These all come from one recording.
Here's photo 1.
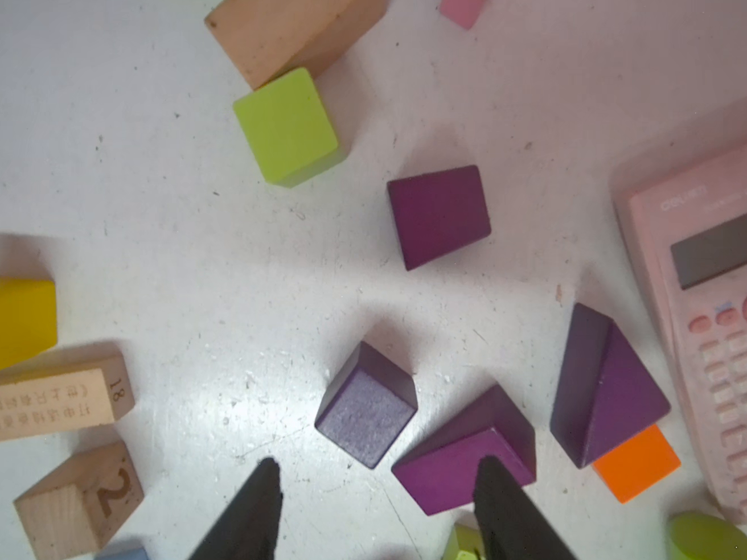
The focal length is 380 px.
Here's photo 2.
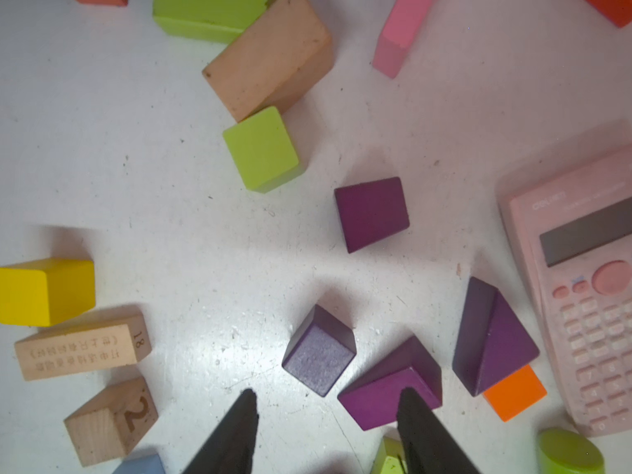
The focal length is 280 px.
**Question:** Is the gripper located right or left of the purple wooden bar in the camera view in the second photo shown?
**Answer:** Left.

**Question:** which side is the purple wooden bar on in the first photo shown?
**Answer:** Right.

